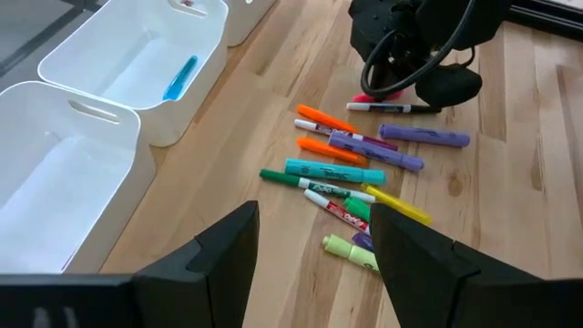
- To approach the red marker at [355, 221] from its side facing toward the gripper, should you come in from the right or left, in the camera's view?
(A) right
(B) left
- B
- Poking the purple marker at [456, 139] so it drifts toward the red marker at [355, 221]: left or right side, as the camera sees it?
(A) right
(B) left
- A
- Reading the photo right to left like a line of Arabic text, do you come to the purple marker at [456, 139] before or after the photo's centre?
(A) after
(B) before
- B
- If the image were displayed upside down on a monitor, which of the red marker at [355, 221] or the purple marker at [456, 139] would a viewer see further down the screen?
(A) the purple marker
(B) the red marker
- A
